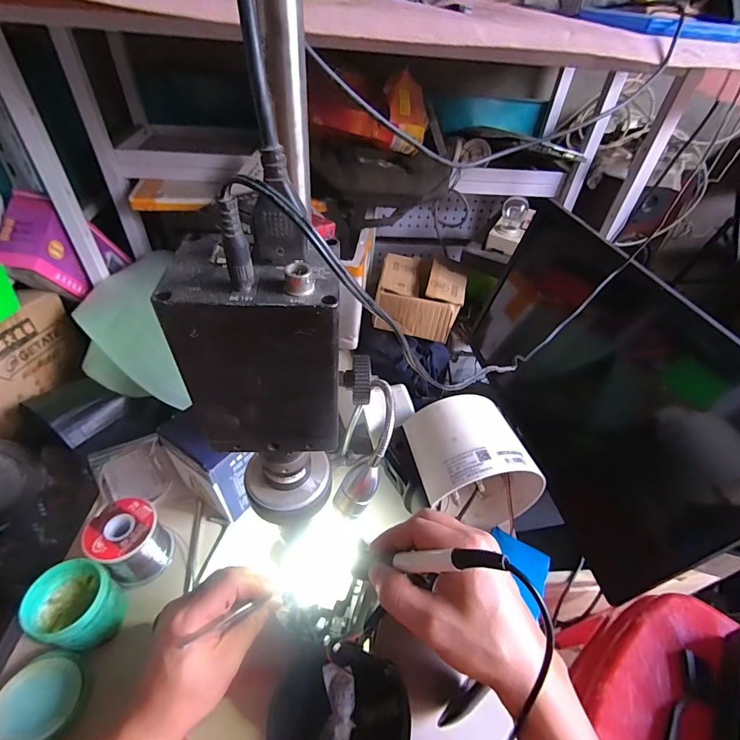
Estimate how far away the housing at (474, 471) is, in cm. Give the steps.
Edge pixels: (426, 406), (509, 530)
Real size ~ 17.0 cm
Apparent size = sqrt((509 - 426)**2 + (530 - 406)**2) = 149 px
Focal length ~ 390 px
Depth = focal length * real size / apparent size = 390 * 17.0 / 149 = 44.5 cm
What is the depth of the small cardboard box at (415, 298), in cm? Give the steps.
Edge pixels: (377, 285), (463, 304)
Real size ~ 22.8 cm
Apparent size = sqrt((463 - 377)**2 + (304 - 285)**2) = 88 px
Depth = focal length * real size / apparent size = 390 * 22.8 / 88 = 101.0 cm
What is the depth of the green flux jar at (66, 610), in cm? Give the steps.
Edge pixels: (18, 609), (127, 609)
Real size ~ 9.8 cm
Apparent size = 127 - 18 = 109 px
Depth = focal length * real size / apparent size = 390 * 9.8 / 109 = 35.1 cm
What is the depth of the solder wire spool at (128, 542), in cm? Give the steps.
Edge pixels: (99, 511), (161, 573)
Real size ~ 8.9 cm
Apparent size = sqrt((161 - 99)**2 + (573 - 511)**2) = 88 px
Depth = focal length * real size / apparent size = 390 * 8.9 / 88 = 39.4 cm
